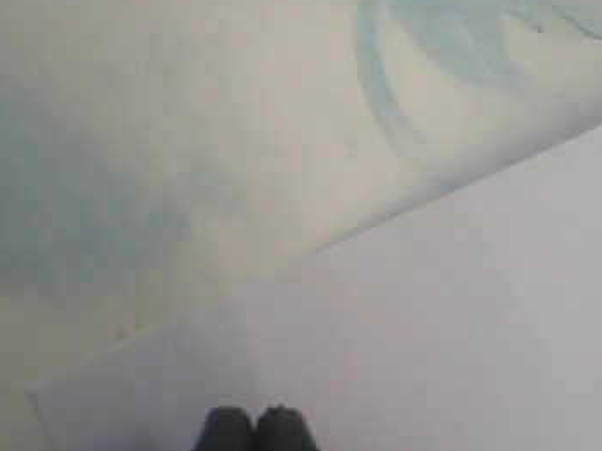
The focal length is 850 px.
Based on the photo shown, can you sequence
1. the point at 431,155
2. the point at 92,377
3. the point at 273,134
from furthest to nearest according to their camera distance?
the point at 431,155
the point at 273,134
the point at 92,377

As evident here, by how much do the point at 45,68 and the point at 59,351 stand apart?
3.8cm

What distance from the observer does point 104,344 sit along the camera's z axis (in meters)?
0.113

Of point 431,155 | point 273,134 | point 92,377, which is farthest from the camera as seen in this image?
point 431,155

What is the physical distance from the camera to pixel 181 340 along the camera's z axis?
0.395 ft

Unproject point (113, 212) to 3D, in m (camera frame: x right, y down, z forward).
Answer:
(-0.026, -0.002, 0.117)

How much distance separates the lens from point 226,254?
12.8 cm

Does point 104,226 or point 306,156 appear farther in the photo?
point 306,156

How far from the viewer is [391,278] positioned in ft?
0.489

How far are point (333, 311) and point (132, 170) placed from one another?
1.63 inches

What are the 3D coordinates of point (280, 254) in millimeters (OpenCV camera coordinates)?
(-3, 5, 135)

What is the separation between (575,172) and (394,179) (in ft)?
0.180

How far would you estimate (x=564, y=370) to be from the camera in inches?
6.89

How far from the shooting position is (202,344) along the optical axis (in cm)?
12.3

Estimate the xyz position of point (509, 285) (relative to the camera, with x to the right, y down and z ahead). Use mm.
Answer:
(40, 12, 169)

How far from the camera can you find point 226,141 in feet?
0.433

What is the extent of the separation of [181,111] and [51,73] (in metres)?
0.021

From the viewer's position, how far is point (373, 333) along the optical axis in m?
0.144

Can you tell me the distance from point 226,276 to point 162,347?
16 mm

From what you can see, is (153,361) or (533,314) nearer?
(153,361)

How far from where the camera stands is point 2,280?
10.6 centimetres

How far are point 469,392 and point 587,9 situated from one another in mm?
99

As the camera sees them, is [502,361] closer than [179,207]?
No
